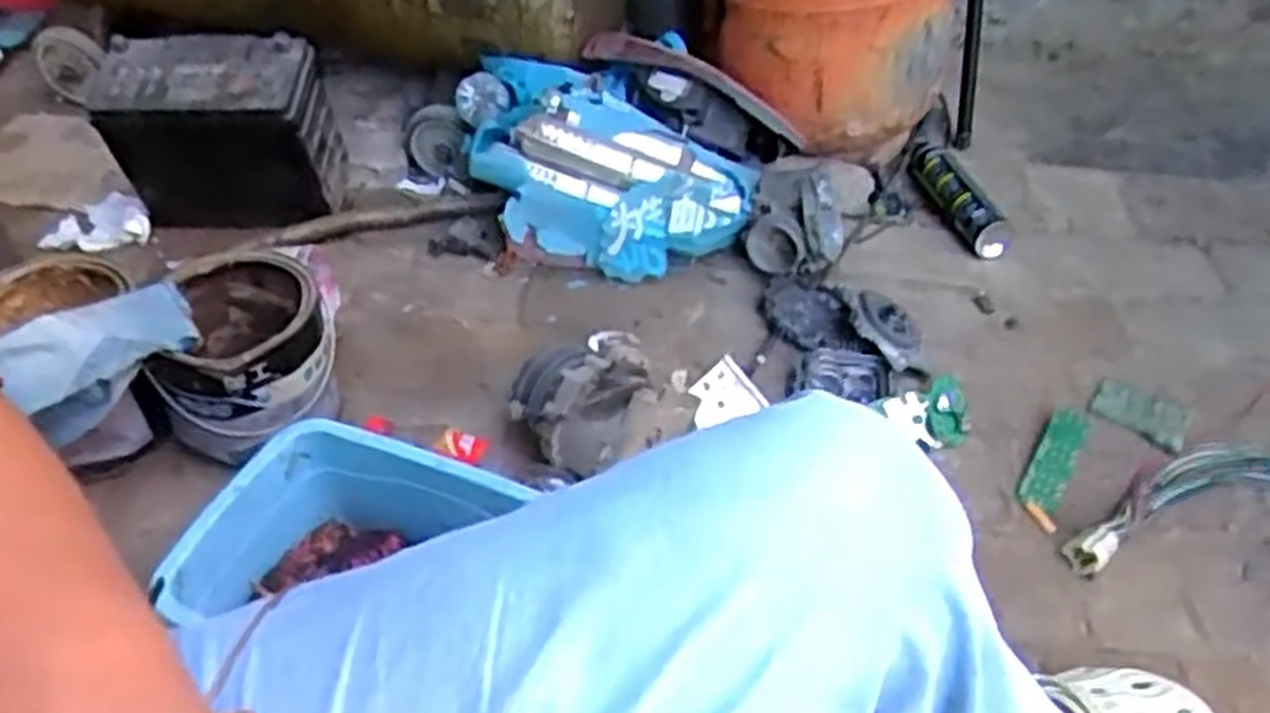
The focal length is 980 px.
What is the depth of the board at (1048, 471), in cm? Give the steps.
Edges: (1072, 409), (1035, 522)
Real size ≈ 11.7 cm
Size in pixels = √((1072 - 1035)² + (522 - 409)²) = 119 px
Depth = focal length · real size / size in pixels = 980 · 11.7 / 119 = 96.4 cm
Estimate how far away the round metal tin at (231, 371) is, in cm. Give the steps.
Edges: (240, 253), (240, 465)
Real size ≈ 20.5 cm
Size in pixels = 465 - 253 = 212 px
Depth = focal length · real size / size in pixels = 980 · 20.5 / 212 = 94.8 cm
